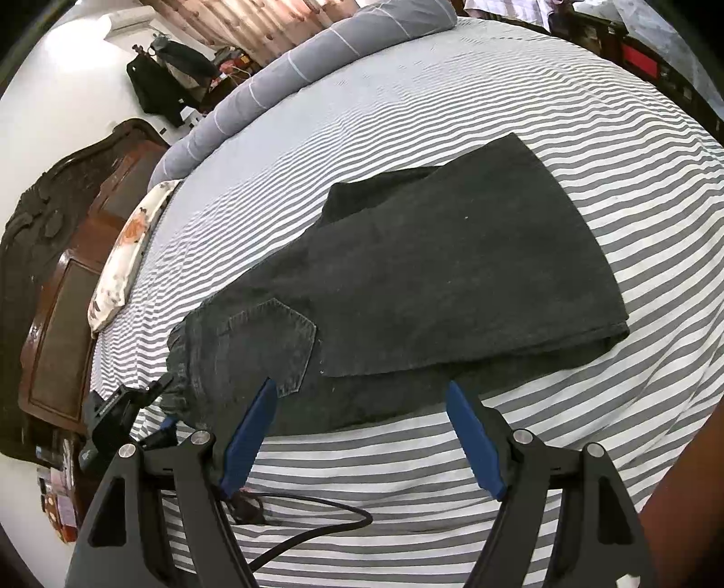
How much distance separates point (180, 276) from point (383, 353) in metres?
0.467

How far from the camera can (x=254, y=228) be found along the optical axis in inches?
15.73

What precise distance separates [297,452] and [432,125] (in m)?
0.430

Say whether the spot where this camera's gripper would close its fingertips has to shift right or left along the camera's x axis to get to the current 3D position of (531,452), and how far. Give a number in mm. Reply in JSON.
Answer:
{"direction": "right", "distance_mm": 49}

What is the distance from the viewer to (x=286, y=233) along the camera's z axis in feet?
1.147

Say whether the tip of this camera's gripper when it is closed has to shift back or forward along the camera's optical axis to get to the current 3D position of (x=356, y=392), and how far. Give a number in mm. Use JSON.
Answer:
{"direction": "forward", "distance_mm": 96}

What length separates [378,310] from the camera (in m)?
0.238

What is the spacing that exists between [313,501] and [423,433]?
0.122 m

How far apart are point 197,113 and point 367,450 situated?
2.557 metres

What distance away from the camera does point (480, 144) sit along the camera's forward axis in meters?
0.266

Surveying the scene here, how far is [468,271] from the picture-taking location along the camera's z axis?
0.214 metres

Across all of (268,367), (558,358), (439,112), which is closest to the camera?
(558,358)

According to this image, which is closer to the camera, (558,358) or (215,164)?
(558,358)

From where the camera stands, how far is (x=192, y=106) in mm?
1538

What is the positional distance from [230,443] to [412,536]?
0.562 ft

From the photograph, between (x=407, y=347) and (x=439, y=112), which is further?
(x=439, y=112)

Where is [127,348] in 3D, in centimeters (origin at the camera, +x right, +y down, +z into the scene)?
(-57.4, 10.3, 50.8)

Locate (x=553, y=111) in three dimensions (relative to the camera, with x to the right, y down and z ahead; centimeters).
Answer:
(26.2, -26.5, 23.9)

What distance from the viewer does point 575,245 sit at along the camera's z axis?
0.577 ft

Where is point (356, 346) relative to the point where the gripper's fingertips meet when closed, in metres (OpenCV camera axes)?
(-0.005, -0.003, 0.107)

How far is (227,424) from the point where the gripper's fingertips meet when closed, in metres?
0.067

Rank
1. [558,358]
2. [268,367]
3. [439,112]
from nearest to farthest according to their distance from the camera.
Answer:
1. [558,358]
2. [268,367]
3. [439,112]

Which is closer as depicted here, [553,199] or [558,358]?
[558,358]

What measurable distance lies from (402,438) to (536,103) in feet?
1.488

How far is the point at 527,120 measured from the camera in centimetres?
25.2

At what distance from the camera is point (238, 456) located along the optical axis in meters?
0.073

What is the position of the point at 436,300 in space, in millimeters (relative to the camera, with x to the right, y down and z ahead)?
(60, -5, 218)
